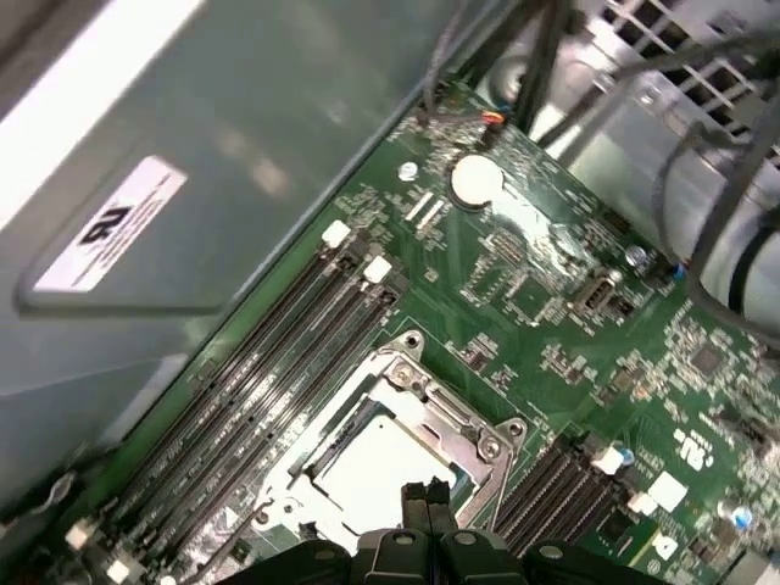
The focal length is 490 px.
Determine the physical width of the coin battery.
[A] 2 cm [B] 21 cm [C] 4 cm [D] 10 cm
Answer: A
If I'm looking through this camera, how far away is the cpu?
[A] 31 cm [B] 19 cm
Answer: B
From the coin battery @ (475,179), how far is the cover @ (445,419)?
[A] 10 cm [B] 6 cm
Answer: A
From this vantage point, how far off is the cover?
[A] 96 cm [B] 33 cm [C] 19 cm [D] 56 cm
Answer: C
